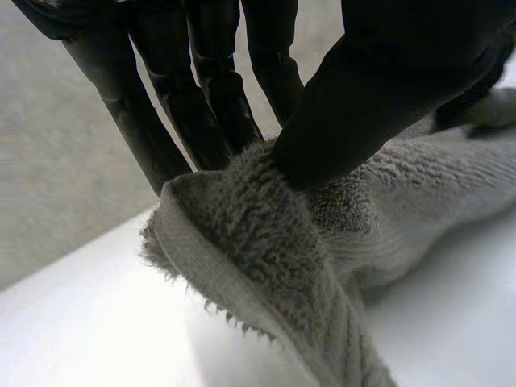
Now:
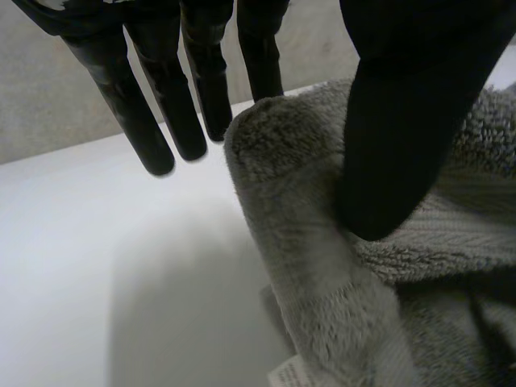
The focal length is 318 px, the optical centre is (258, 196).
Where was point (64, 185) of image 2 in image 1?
[53, 307]
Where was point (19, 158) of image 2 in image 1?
[12, 284]
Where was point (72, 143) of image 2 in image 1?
[58, 257]
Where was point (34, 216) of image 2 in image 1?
[26, 349]
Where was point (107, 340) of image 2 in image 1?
out of view
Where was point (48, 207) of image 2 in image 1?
[39, 335]
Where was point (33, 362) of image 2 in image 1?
out of view
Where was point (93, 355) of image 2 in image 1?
out of view
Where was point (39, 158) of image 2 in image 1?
[29, 280]
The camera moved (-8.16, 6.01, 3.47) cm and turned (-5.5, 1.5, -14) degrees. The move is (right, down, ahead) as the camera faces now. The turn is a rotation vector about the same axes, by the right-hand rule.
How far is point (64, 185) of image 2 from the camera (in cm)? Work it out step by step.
Match in image 1: (53, 307)
Lens distortion: small
Without the rotation = (53, 307) rotated by (5.5, -1.5, 14) degrees = (28, 223)
Parallax in y = 223 - 185 = 38 px
Pixels from centre = 223 - 196 = 27 px
Depth = (focal length * move down - pixels from centre * move ahead) / parallax = (318 * 6.01 - 27 * 3.47) / 38 = (1911.18 - 93.69) / 38 = 1817.49 / 38 = 47.8 cm
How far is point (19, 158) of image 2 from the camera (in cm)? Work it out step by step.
Match in image 1: (12, 284)
Lens distortion: small
Without the rotation = (12, 284) rotated by (5.5, -1.5, 14) degrees = (-9, 191)
Parallax in y = 191 - 158 = 33 px
Pixels from centre = 191 - 196 = -5 px
Depth = (focal length * move down - pixels from centre * move ahead) / parallax = (318 * 6.01 - (-5) * 3.47) / 33 = (1911.18 - (-17.35)) / 33 = 1928.53 / 33 = 58.4 cm
